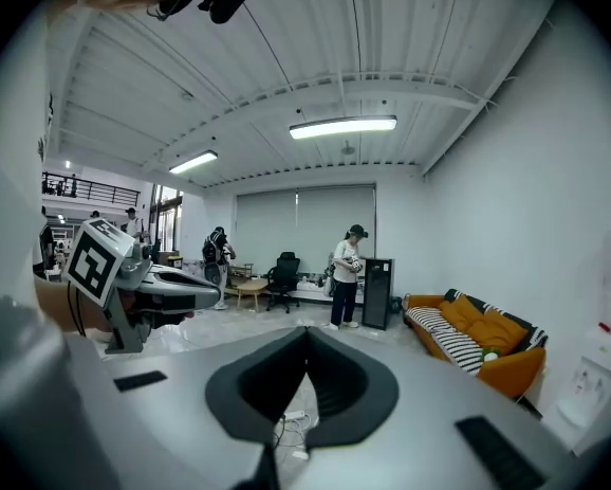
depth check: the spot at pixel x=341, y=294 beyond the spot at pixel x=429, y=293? nope
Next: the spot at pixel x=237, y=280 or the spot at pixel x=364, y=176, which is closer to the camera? the spot at pixel x=364, y=176
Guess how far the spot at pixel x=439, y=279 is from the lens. 2.33 metres
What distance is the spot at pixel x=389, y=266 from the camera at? 2.16 metres
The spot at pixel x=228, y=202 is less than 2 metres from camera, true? nope
